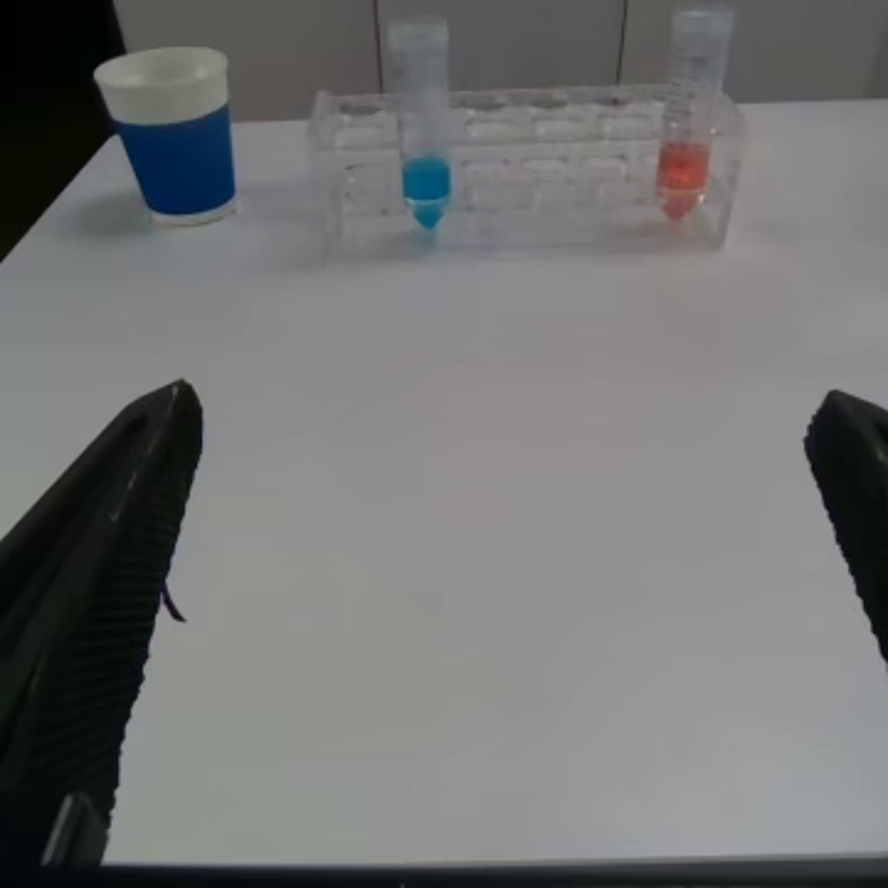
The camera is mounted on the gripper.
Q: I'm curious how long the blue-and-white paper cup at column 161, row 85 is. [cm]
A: 10.6cm
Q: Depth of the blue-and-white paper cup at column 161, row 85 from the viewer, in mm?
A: 448mm
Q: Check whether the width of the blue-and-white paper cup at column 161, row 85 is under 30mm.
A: No
